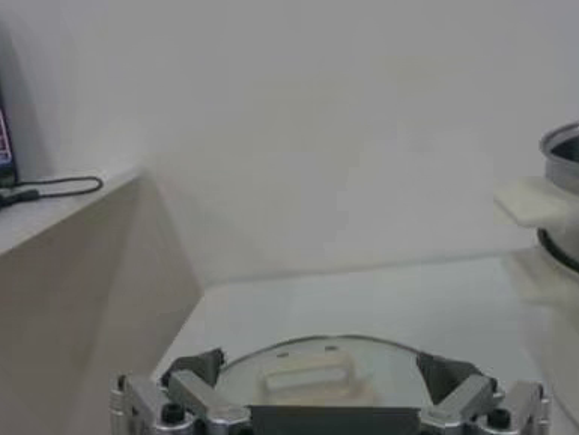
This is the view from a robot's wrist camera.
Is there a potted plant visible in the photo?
No, there is no potted plant visible in the photo.
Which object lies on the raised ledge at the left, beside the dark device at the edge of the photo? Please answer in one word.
Cable
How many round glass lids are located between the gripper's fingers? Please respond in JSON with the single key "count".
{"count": 1}
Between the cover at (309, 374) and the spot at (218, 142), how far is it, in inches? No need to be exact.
16
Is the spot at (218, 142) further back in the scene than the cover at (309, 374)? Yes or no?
yes
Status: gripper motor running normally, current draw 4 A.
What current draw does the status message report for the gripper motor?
4 A
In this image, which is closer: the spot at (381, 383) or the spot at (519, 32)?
spot at (381, 383)
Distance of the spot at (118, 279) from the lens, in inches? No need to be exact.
32
